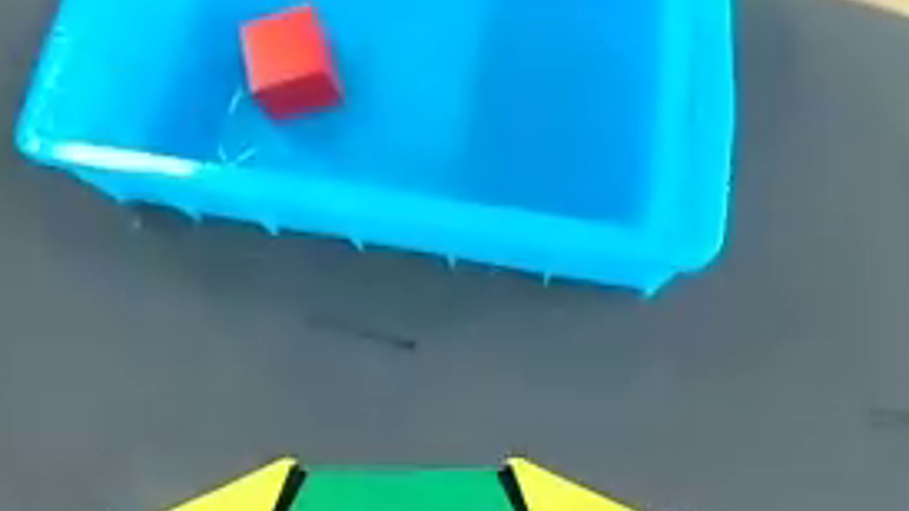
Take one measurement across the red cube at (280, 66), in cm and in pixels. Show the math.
Actual size ≈ 3.2 cm
Edge pixels: (247, 75), (330, 53)
Size in pixels = √((330 - 247)² + (75 - 53)²) = 86 px
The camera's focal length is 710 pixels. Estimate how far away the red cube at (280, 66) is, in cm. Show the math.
Depth = focal length · actual size / size in pixels = 710 · 3.2 / 86 = 26.4 cm
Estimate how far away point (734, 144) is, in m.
0.25
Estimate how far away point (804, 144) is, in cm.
25.1
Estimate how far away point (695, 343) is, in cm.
23.4
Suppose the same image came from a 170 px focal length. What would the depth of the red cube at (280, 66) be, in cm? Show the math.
Depth = focal length · actual size / size in pixels = 170 · 3.2 / 86 = 6.3 cm
